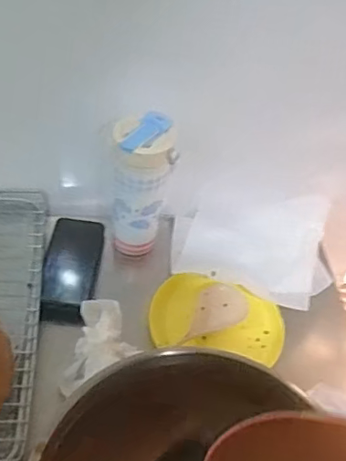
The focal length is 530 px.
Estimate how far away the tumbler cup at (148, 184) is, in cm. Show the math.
Opposite edges: (147, 112), (145, 255)
Physical size ~ 20.0 cm
Size in pixels = sqrt((147 - 145)**2 + (255 - 112)**2) = 143 px
Distance from the camera = focal length * physical size / size in pixels = 530 * 20.0 / 143 = 74.1 cm
